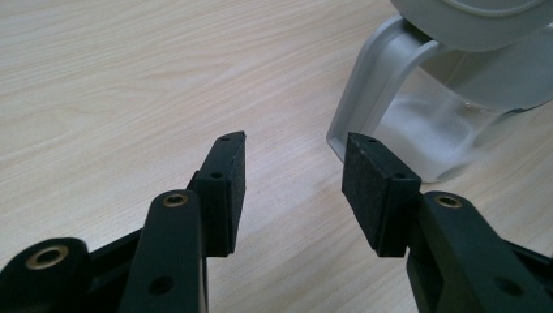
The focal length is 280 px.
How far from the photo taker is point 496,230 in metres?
0.16

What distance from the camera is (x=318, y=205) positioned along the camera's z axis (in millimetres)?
163

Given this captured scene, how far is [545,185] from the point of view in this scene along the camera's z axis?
0.590 ft

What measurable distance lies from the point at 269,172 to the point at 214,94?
0.08m

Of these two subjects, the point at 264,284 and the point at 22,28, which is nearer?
the point at 264,284

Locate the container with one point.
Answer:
(424, 131)

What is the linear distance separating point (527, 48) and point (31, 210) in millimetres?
237

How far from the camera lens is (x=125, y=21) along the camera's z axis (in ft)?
0.86

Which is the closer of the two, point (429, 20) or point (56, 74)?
point (429, 20)

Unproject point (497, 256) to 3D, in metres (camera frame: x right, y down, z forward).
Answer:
(0.044, 0.020, 0.055)

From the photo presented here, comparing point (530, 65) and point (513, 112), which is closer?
point (530, 65)

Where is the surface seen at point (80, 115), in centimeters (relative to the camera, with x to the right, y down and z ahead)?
(-13.5, -2.8, 19.2)

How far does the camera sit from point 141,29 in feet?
0.84

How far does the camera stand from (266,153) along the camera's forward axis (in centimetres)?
18.2

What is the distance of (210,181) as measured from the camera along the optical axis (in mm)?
77

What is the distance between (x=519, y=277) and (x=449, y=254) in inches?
0.44

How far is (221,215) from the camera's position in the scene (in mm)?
80

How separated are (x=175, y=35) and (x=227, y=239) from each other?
0.746ft
